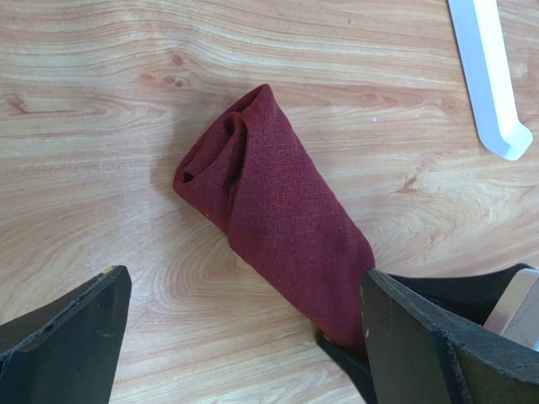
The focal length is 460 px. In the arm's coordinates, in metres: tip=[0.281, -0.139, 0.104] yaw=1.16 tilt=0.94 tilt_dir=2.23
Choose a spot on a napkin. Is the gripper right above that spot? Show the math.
Napkin: pixel (276, 211)
Spot straight below the gripper: (140, 243)
Offset right in the picture: about 0.061 m
Offset up in the picture: about 0.016 m
Picture right, in the arm's axes = (cos(yaw), sin(yaw)) = (cos(1.16), sin(1.16)) = (0.399, 0.917)
Picture up, in the arm's axes = (-sin(yaw), cos(yaw)) = (-0.917, 0.399)
Move = offset right * picture right + offset up * picture up = 0.061 * (0.399, 0.917) + 0.016 * (-0.917, 0.399) = (0.010, 0.062) m
Goal = tip + move = (0.281, -0.139) + (0.010, 0.062) = (0.291, -0.077) m
Length of the move = sqrt(0.010^2 + 0.062^2) = 0.063 m
Lined up (within 0.02 m)? 0.063 >= 0.02, so no
